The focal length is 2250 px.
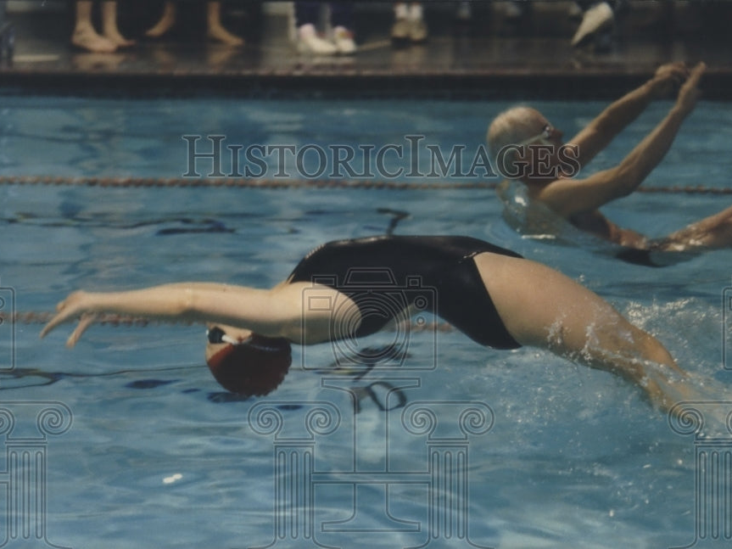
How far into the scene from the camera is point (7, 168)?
1226cm

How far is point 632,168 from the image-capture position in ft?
25.2

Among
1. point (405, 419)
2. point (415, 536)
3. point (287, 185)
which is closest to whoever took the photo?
point (415, 536)

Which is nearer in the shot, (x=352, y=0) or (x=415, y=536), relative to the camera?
(x=415, y=536)

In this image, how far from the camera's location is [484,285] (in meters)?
5.87

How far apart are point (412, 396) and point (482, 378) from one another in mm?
280

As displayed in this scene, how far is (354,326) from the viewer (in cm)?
591

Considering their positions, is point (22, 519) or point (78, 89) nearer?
point (22, 519)

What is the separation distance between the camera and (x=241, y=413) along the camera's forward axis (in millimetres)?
7005

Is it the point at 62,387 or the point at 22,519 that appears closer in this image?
the point at 22,519

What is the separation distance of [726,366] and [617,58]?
32.2 ft

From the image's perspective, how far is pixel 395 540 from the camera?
5765mm

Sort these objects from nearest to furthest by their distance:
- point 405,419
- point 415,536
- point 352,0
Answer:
point 415,536 < point 405,419 < point 352,0

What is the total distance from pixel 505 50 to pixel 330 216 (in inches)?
283

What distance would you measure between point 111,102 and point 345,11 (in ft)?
9.23

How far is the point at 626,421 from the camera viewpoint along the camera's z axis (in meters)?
6.69

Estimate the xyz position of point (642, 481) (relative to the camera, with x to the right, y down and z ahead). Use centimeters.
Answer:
(76, 57, 622)

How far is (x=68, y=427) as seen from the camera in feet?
22.4

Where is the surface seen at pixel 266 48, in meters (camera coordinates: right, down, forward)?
(-0.79, -1.80, 18.00)

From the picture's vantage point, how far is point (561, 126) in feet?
46.5

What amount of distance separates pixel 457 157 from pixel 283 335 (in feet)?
24.1

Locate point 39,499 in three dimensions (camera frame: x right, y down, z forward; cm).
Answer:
(-88, 60, 607)

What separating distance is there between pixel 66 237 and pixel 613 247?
2798 millimetres
